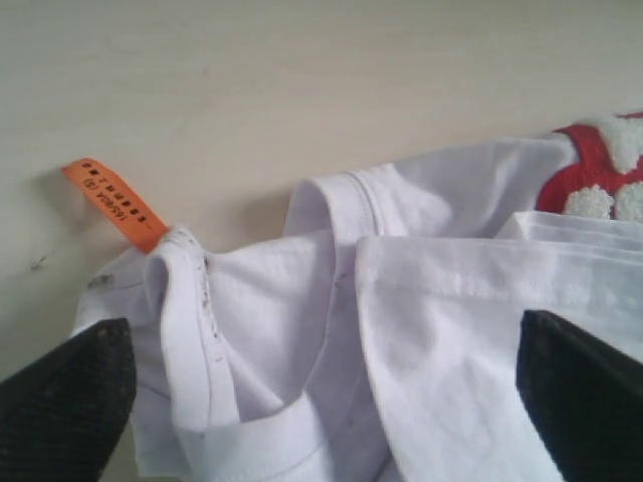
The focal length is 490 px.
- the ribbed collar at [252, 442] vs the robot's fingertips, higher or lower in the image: lower
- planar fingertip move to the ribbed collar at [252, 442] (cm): left by 2.3 and down by 4.8
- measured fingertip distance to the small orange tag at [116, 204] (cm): 11.7
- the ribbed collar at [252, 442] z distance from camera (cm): 15.6
